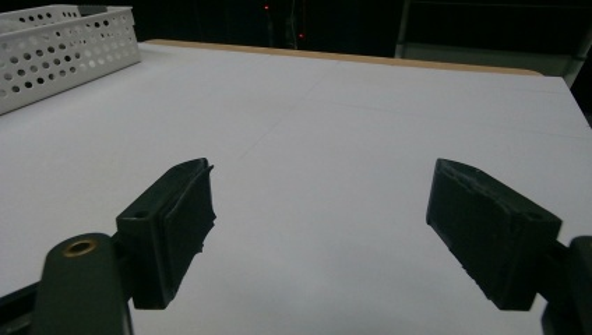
From where this photo was taken, how far away is the surface at (24, 253)? Tell me briefly.
=> I'd say 0.19 meters.
From where this photo was taken, how far away is the surface at (486, 138)? Tell me briefly.
=> I'd say 0.27 meters.
From where this photo was taken, how far away is the surface at (447, 43)? Tell me briefly.
=> I'd say 1.42 meters.
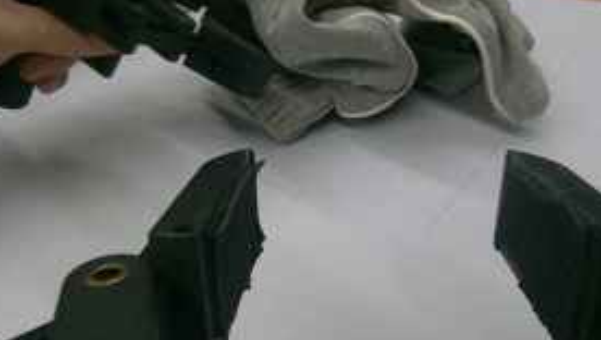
From where this photo was taken, how far away is the surface at (597, 131)? Tell me briefly.
=> I'd say 0.24 meters.
From where this photo was taken, how far away is the surface at (514, 42)? Tell me briefly.
=> I'd say 0.21 meters.
From where this photo was taken, how far away is the surface at (271, 264)? Tell me briefly.
=> I'd say 0.20 meters.
